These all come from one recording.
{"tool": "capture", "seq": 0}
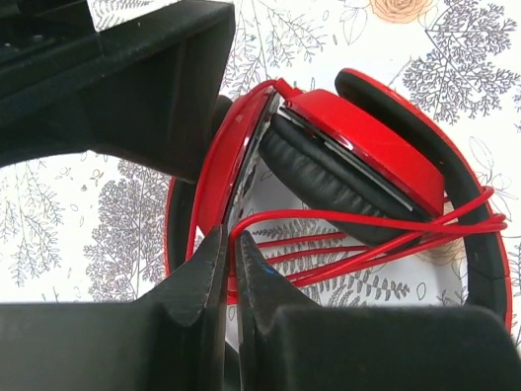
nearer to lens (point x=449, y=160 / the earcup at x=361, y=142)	the earcup at x=361, y=142
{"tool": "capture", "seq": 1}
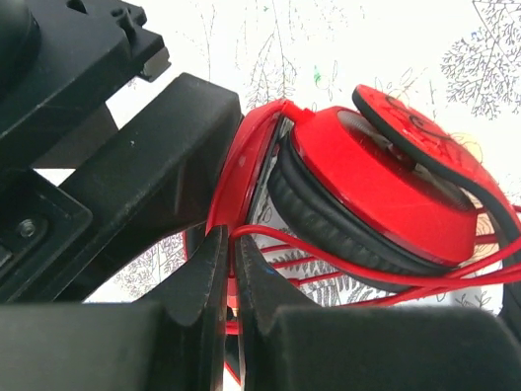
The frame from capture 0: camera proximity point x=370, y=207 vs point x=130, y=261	point x=370, y=207
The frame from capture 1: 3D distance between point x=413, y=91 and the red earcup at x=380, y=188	0.10 meters
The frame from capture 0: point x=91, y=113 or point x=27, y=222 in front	point x=91, y=113
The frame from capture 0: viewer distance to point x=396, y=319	0.03 meters
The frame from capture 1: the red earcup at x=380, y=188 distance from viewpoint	0.13 meters
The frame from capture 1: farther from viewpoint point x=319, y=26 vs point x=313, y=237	point x=319, y=26
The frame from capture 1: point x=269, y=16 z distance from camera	0.23 meters
